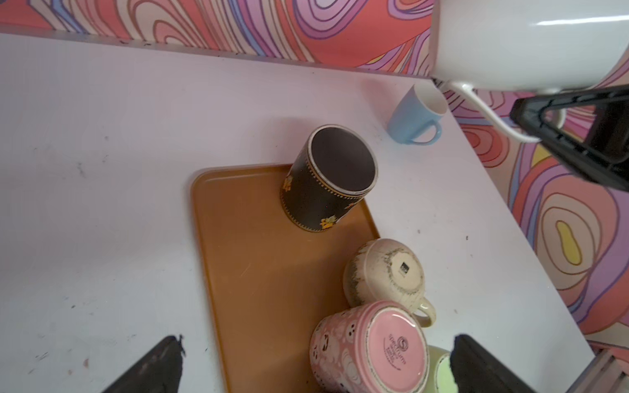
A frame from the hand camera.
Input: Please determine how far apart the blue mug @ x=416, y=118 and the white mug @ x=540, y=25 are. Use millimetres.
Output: 377 mm
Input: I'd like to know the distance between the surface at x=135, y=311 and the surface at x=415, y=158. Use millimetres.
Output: 546 mm
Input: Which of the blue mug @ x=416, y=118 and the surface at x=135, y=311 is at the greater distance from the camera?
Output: The blue mug @ x=416, y=118
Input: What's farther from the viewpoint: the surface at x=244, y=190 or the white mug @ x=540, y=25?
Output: The surface at x=244, y=190
